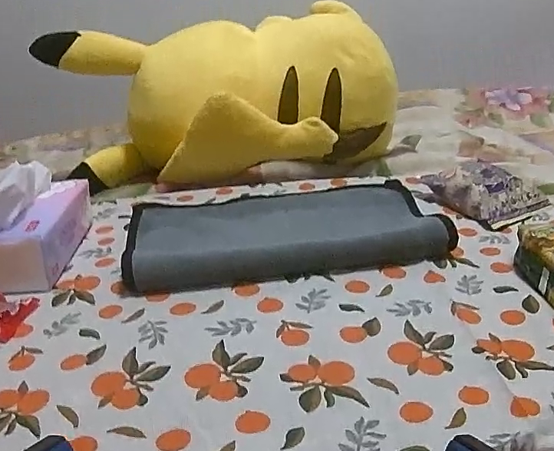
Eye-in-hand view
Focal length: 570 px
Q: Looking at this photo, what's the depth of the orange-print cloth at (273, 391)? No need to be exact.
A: Roughly 36 cm
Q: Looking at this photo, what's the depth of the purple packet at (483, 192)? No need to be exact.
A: Roughly 60 cm
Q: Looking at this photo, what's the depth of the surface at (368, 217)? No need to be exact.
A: Roughly 59 cm
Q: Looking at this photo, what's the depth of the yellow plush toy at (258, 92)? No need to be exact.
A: Roughly 77 cm
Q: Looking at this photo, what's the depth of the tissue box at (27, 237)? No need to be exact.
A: Roughly 48 cm
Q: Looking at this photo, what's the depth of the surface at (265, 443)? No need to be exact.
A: Roughly 31 cm
